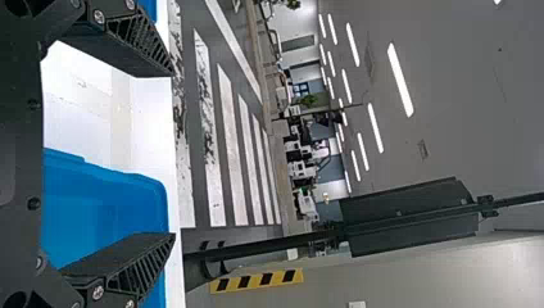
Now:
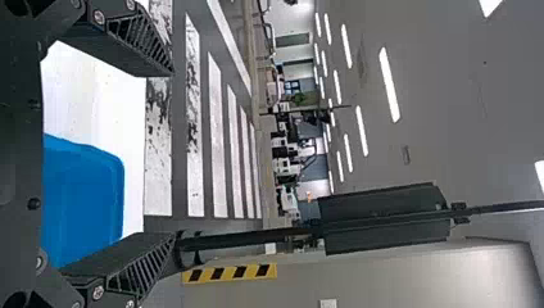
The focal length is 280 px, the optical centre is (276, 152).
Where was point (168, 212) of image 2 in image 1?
[192, 224]
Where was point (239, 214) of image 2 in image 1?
[259, 221]
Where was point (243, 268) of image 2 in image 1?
[269, 275]
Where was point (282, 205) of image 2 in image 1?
[300, 209]
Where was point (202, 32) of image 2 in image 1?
[209, 44]
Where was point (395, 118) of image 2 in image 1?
[409, 113]
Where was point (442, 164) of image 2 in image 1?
[462, 157]
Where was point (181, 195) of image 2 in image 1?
[203, 207]
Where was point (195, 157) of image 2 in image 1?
[213, 168]
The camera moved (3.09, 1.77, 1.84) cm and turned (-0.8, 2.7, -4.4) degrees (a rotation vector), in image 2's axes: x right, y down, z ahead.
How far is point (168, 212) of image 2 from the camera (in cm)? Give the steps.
In image 1: (192, 224)
Lens distortion: small
With the camera's turn undone = (192, 224) rotated by (0.8, -2.7, 4.4) degrees = (172, 214)
Disparity in x = 172 - 168 = 4 px, too small to triangulate
Depth: about 222.6 cm
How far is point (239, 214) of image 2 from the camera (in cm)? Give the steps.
In image 1: (259, 221)
Lens distortion: small
With the camera's turn undone = (259, 221) rotated by (0.8, -2.7, 4.4) degrees = (241, 215)
Disparity in x = 241 - 239 = 2 px, too small to triangulate
Depth: about 449.9 cm
